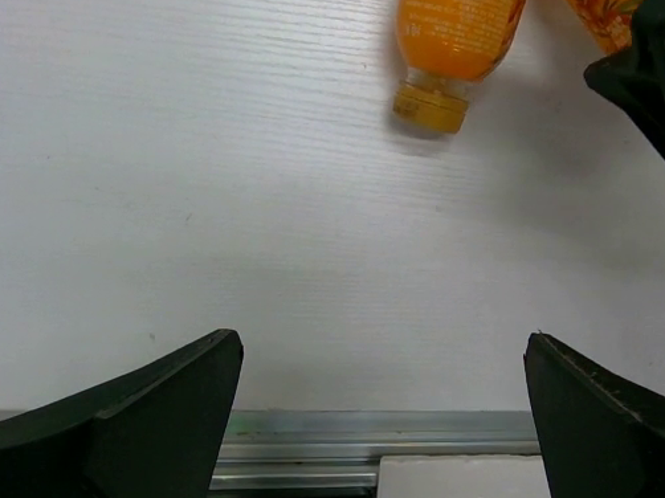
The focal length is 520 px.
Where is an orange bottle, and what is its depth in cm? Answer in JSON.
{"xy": [460, 8], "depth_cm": 25.3}
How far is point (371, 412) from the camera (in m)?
0.337
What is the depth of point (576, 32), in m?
0.315
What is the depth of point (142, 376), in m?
0.105
